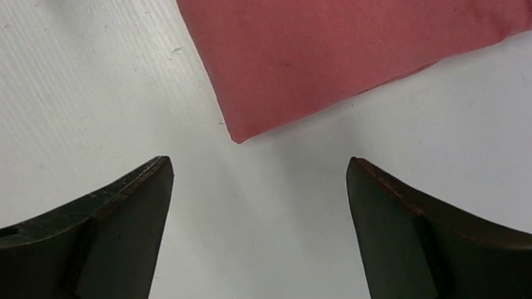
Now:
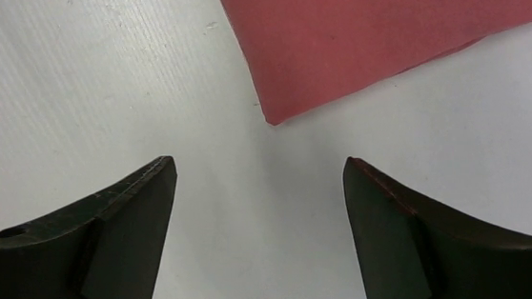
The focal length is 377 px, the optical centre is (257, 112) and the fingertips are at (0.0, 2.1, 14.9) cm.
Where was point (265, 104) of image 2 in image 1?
[229, 124]
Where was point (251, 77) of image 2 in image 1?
[216, 98]
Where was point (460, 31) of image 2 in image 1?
[410, 58]
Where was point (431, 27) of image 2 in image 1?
[381, 54]
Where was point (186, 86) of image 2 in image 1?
[156, 106]
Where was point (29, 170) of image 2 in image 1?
[18, 183]
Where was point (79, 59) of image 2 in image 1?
[58, 83]
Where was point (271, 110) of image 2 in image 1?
[235, 130]
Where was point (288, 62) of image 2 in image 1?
[247, 86]
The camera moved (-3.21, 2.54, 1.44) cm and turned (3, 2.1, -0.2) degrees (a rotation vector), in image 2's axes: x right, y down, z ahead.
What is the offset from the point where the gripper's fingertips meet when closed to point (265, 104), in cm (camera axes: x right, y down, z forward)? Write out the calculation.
In image 1: (229, 124)
Lens distortion: small
Without the rotation = (229, 124) rotated by (-3, -2.1, 0.2) degrees = (215, 144)
Disparity in x = 215 - 265 = -50 px
Pixels from centre = 215 - 257 = -42 px
Depth = (focal length × move right - pixels from centre × move ahead) / disparity = (377 × (-3.21) - (-42) × 1.44) / (-50) = (-1210.17 - (-60.48)) / (-50) = -1149.69 / (-50) = 23.0 cm
Right of the camera = (x - centre x) × depth / focal length = (265 - 257) × 23.0 / 377 = 0.5 cm
Down from the camera = (y - centre y) × depth / focal length = (104 - 112) × 23.0 / 377 = -0.5 cm
Offset = (right, down, depth) - fingertips = (0.5, -0.5, 23.0) - (0.0, 2.1, 14.9) = (0.5, -2.6, 8.1) cm
Between the fingers? no
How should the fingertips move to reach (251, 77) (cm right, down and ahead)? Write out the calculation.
In image 1: (216, 98)
Lens distortion: small
Without the rotation = (216, 98) rotated by (-3, -2.1, 0.2) degrees = (202, 118)
Disparity in x = 202 - 251 = -49 px
Pixels from centre = 202 - 257 = -55 px
Depth = (focal length × move right - pixels from centre × move ahead) / disparity = (377 × (-3.21) - (-55) × 1.44) / (-49) = (-1210.17 - (-79.2)) / (-49) = -1130.97 / (-49) = 23.1 cm
Right of the camera = (x - centre x) × depth / focal length = (251 - 257) × 23.1 / 377 = -0.4 cm
Down from the camera = (y - centre y) × depth / focal length = (77 - 112) × 23.1 / 377 = -2.1 cm
Offset = (right, down, depth) - fingertips = (-0.4, -2.1, 23.1) - (0.0, 2.1, 14.9) = (-0.4, -4.2, 8.2) cm
Between the fingers? no
